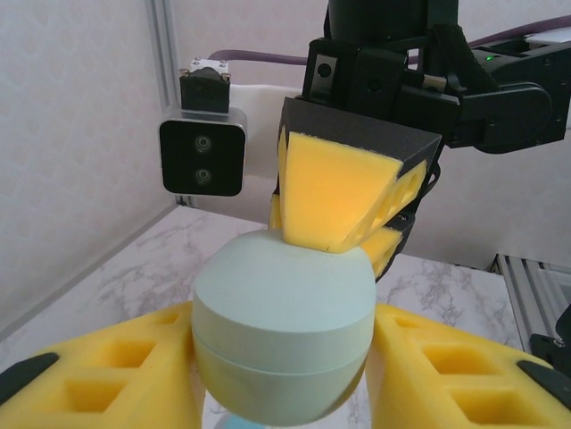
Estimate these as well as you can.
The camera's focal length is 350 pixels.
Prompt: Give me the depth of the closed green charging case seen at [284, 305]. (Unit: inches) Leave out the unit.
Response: 2.5

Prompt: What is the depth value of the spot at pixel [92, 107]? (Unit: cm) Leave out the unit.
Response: 59.7

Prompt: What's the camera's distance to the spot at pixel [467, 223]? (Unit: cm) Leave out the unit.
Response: 68.7

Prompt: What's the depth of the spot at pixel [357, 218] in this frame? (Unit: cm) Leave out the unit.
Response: 9.2

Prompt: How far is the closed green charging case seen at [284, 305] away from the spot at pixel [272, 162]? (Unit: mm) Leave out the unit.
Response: 132

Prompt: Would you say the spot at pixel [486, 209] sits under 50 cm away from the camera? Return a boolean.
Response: False

